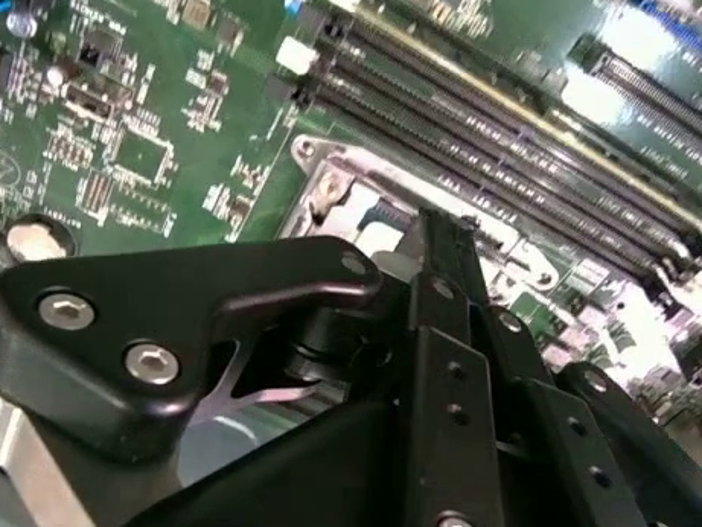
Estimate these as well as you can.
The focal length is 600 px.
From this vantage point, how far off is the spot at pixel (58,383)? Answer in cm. 6.9 centimetres.
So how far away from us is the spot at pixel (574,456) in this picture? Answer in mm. 81 millimetres.
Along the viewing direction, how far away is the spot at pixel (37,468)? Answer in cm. 7.1 centimetres.
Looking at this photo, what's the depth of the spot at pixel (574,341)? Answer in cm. 21.6 centimetres.
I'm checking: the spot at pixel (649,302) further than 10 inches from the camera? No.
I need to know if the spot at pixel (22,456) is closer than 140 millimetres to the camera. Yes.
